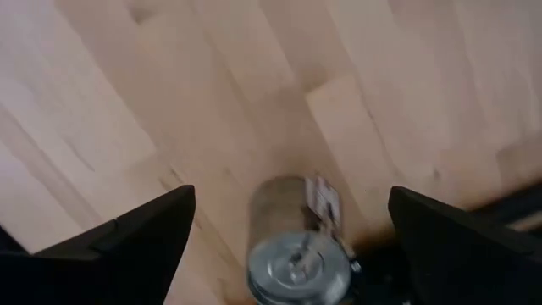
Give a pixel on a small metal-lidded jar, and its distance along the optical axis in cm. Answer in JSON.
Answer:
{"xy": [295, 249], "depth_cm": 19.2}

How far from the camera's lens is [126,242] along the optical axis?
0.064 meters

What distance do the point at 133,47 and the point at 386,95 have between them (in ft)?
0.718

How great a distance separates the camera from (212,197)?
270mm

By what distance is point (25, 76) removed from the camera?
0.750 ft

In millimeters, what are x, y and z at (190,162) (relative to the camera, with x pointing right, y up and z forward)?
(-75, -10, 257)

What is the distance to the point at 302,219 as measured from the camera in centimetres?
19.6

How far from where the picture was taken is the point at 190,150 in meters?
0.254

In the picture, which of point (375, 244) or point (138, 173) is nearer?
point (138, 173)

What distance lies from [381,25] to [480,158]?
0.164 meters

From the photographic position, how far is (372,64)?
0.234 meters

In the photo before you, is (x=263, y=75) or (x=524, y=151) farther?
(x=524, y=151)

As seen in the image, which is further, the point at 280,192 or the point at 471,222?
the point at 280,192

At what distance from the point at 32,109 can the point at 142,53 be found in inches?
4.41

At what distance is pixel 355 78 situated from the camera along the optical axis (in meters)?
0.237

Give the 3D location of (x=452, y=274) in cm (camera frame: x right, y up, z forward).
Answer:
(5.0, -3.4, 7.5)

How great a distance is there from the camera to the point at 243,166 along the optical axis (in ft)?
0.855

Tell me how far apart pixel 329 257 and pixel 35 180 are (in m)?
0.277
